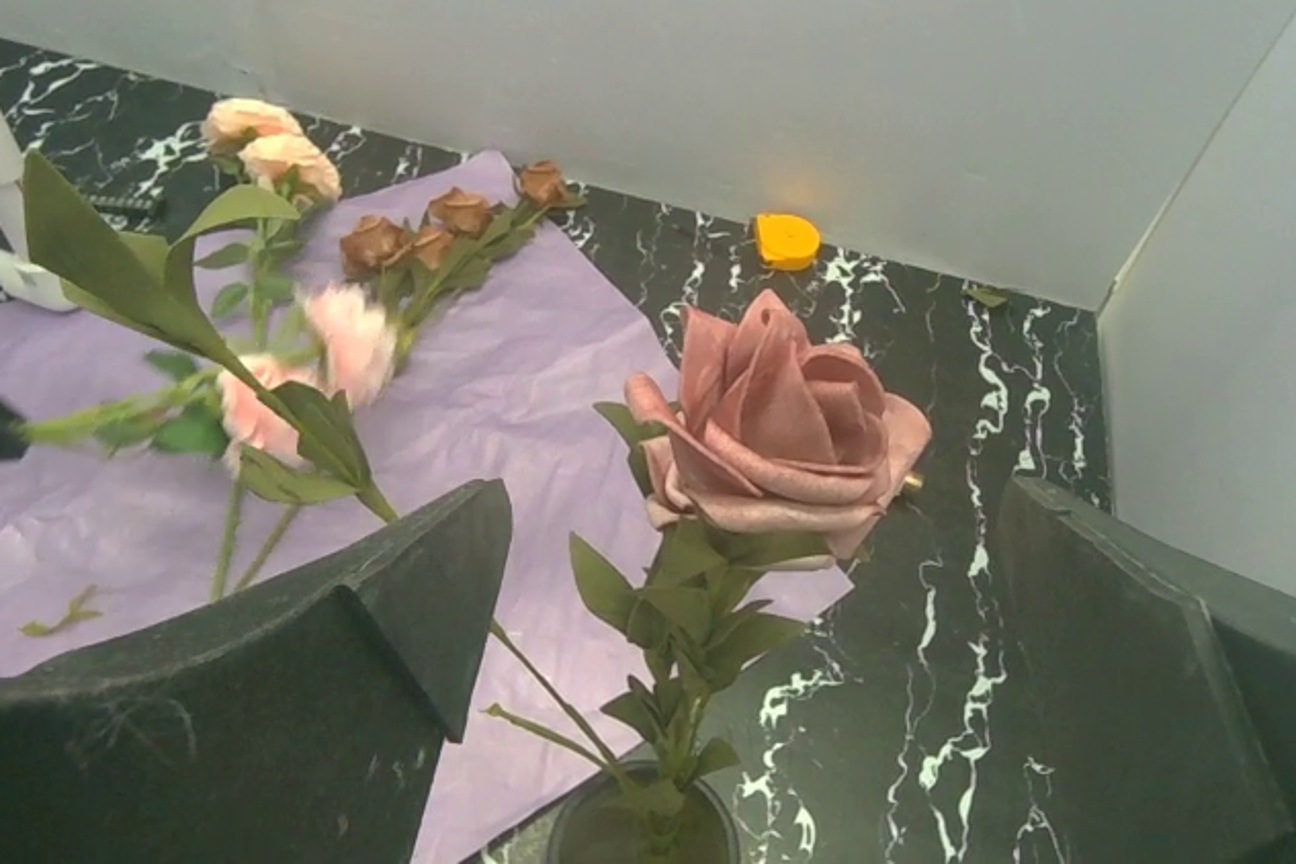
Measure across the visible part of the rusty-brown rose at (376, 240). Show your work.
Real size ≈ 5.1 cm
Endpoints: (342, 251), (406, 232)
Size in pixels = √((406 − 342)² + (251 − 232)²) = 67 px
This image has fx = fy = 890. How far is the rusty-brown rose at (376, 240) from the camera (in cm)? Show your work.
Distance from the camera = focal length × real size ÷ size in pixels = 890 × 5.1 ÷ 67 = 67.7 cm
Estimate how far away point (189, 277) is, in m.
0.178
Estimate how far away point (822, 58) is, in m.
0.714
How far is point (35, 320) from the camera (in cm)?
64.3
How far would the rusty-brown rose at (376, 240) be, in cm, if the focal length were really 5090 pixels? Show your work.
Distance from the camera = focal length × real size ÷ size in pixels = 5090 × 5.1 ÷ 67 = 387.4 cm
